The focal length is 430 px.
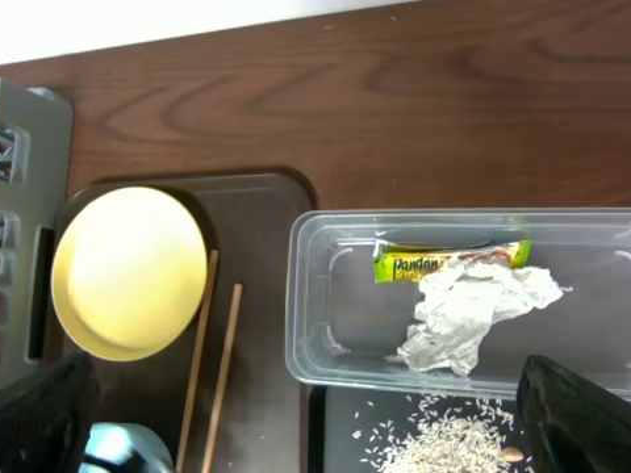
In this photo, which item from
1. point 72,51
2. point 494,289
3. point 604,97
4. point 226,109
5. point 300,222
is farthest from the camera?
point 72,51

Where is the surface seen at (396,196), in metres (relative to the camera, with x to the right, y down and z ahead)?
(0.082, -0.041, 0.435)

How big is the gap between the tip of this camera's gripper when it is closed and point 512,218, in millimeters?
294

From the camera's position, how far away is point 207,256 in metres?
0.46

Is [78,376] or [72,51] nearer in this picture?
[78,376]

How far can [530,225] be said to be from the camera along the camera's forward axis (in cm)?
34.9

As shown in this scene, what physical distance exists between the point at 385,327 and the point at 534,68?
30.0 centimetres

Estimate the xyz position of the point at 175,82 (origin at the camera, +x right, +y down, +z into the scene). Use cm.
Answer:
(-16.9, -18.7, 50.9)

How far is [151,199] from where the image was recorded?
46.6 cm

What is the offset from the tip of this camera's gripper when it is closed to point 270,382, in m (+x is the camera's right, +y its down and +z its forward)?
(-0.042, 0.111, 0.328)

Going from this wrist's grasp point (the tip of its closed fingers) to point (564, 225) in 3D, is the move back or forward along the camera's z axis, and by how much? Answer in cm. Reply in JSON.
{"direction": "forward", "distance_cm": 24.4}

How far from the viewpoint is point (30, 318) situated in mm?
455

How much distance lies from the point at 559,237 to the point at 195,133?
0.39 metres

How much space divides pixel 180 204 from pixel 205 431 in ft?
0.77

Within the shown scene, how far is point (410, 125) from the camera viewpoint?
0.45 meters

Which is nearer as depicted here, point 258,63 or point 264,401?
point 264,401

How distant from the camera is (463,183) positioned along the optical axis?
0.43 m

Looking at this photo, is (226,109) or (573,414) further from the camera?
(226,109)

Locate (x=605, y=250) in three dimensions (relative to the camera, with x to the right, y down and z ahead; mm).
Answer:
(258, 12, 385)

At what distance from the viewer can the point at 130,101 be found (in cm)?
51.5

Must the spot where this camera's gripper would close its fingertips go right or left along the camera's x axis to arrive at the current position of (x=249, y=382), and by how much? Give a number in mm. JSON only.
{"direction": "left", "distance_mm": 64}

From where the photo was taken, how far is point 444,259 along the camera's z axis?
15.46 inches

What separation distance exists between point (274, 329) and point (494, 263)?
0.22 m

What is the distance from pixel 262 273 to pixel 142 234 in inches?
5.88

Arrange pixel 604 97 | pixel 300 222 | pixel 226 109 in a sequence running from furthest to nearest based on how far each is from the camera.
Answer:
pixel 226 109
pixel 604 97
pixel 300 222

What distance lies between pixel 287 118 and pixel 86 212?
0.827 feet

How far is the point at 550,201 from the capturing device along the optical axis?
0.41m
